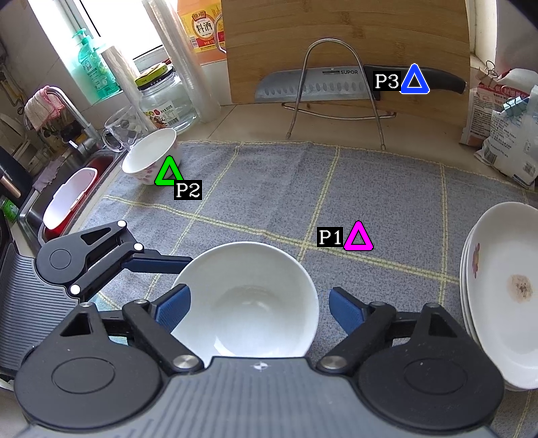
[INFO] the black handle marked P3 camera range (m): 0.207
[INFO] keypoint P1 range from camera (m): 0.242
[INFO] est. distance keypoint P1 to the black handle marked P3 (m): 0.201
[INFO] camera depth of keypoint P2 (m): 0.372
